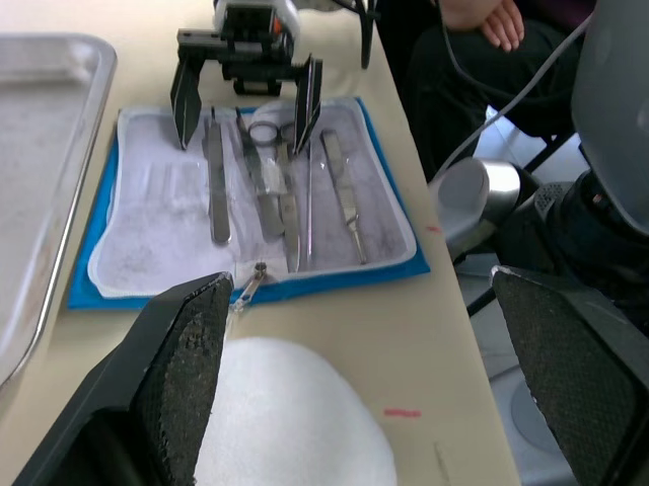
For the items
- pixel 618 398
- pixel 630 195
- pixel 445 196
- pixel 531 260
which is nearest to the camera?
pixel 618 398

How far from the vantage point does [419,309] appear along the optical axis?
210mm

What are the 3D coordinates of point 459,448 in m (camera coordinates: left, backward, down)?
(-0.060, -0.174, 0.092)

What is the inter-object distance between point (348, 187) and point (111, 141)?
171mm

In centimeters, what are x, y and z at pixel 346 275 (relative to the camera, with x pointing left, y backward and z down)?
(-1.2, -21.3, 1.8)

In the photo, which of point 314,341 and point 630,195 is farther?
point 630,195

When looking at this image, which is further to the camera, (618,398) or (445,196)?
(445,196)

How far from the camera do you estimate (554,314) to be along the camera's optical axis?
77 millimetres

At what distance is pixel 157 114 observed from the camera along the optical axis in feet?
0.941

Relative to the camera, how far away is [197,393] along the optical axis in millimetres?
76

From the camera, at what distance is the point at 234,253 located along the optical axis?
0.723 feet

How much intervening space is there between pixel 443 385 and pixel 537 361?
0.118 meters

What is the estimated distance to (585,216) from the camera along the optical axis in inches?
11.16

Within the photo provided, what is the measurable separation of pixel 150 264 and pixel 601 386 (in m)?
0.202

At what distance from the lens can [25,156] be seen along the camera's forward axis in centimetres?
27.6

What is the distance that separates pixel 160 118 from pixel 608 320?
293mm

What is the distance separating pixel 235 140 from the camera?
0.281 m

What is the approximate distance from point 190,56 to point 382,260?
196 mm

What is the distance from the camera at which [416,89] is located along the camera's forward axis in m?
0.821

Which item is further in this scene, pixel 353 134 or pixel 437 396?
pixel 353 134

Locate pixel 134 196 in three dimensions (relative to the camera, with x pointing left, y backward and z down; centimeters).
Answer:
(11.6, -24.1, -2.7)

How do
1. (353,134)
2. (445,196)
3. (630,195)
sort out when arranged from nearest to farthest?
1. (630,195)
2. (353,134)
3. (445,196)

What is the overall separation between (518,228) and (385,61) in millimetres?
198
